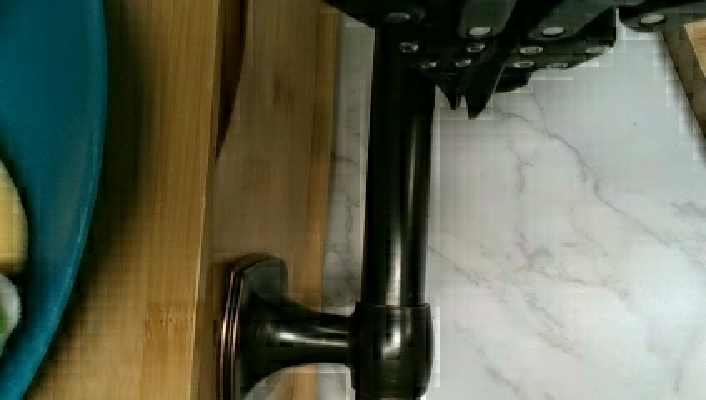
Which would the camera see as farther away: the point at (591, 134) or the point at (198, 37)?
point at (591, 134)

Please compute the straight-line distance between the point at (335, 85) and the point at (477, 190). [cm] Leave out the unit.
8.9

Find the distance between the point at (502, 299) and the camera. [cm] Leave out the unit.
24.4

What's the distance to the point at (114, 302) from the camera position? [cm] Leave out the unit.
13.7

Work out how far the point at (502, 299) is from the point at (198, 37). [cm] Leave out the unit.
17.8

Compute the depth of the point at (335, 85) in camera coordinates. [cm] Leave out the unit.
26.4

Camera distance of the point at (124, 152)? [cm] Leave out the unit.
13.9

